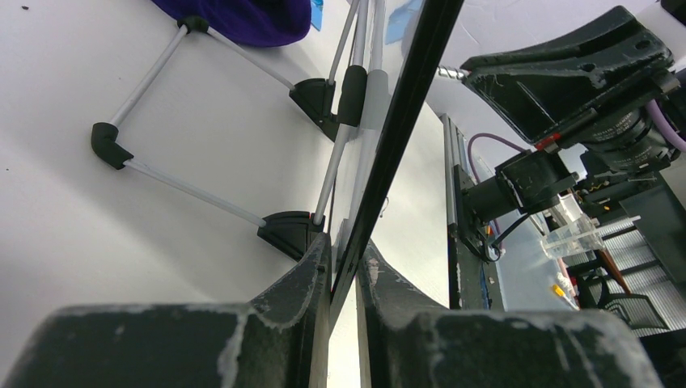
(1) Distance from camera to the point at (x=543, y=323): does it exceed 7cm? True or false?
Solution: False
(2) Distance from camera to the point at (x=586, y=289): does it exceed 900cm? True or false?
Solution: False
(3) Distance from camera to the point at (x=311, y=326): does it exceed 3cm? True or false?
Solution: True
(4) Distance from camera to the point at (x=131, y=276): does it exceed 7cm? True or false?
Solution: True
